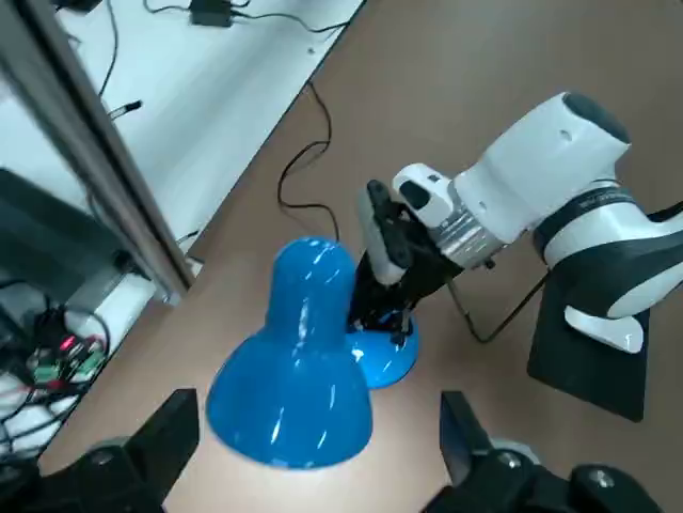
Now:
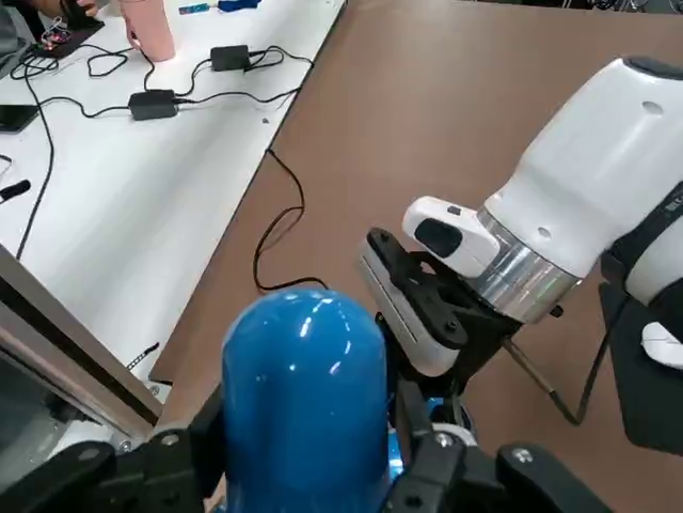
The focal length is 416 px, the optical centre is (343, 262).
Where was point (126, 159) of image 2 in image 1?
[182, 64]
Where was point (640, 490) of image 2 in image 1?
[523, 401]
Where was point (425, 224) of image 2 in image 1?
[407, 184]
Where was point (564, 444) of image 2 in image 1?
[481, 362]
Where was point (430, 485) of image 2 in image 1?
on the gripper
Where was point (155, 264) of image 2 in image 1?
[199, 165]
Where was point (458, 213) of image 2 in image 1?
[435, 180]
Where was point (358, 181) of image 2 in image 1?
[380, 126]
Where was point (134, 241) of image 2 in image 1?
[184, 142]
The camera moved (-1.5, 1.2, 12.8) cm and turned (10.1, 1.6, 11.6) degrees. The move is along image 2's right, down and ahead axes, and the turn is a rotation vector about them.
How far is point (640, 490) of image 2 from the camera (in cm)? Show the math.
Match in image 1: (523, 401)
Lens distortion: small
Corrected for the turn = (523, 401) rotated by (-10.1, -1.6, -11.6) degrees = (555, 444)
Disparity in x = 555 - 640 = -85 px
Pixels from centre = 555 - 343 = 212 px
Depth = (focal length × move right - pixels from centre × move ahead) / disparity = (416 × (-1.5) - 212 × 12.8) / (-85) = (-624 - 2713.6) / (-85) = -3337.6 / (-85) = 39.3 cm
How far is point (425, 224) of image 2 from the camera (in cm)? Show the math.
Match in image 1: (407, 184)
Lens distortion: small
Corrected for the turn = (407, 184) rotated by (-10.1, -1.6, -11.6) degrees = (385, 248)
Disparity in x = 385 - 425 = -40 px
Pixels from centre = 385 - 343 = 42 px
Depth = (focal length × move right - pixels from centre × move ahead) / disparity = (416 × (-1.5) - 42 × 12.8) / (-40) = (-624 - 537.6) / (-40) = -1161.6 / (-40) = 29.0 cm
